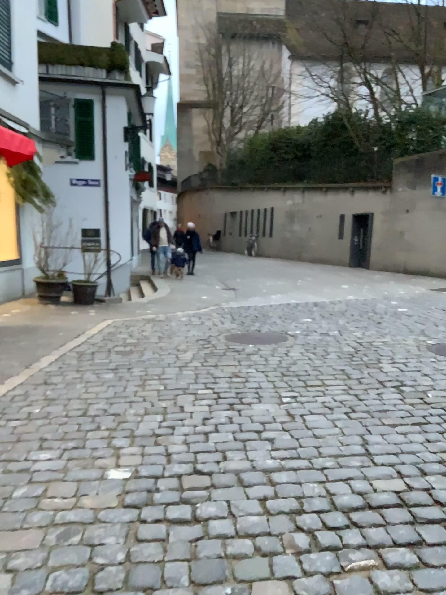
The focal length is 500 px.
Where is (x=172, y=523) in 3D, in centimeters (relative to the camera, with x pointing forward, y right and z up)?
(217, -22, -101)

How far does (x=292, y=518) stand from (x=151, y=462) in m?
0.87

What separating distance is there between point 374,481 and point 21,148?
3066 mm

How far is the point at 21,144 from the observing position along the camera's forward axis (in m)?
3.48

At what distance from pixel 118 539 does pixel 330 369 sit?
110 inches

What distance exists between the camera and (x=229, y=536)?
6.80 feet

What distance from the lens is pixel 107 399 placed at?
12.1 ft

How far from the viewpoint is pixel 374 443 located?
9.59 feet

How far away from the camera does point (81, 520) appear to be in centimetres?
218

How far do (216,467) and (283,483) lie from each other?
15.0 inches

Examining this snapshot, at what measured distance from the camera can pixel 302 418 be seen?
10.9 ft

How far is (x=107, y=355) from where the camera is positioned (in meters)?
4.92

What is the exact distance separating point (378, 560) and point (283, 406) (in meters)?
1.65

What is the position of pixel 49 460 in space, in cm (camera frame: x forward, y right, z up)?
(273, -95, -93)

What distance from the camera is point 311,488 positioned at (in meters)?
2.44

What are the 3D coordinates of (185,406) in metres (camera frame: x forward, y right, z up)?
(3.56, -0.26, -0.83)

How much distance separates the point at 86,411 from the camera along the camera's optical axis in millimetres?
3461
